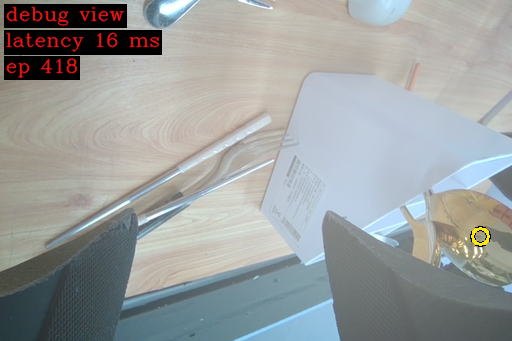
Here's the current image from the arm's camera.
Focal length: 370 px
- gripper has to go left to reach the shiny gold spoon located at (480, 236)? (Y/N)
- N
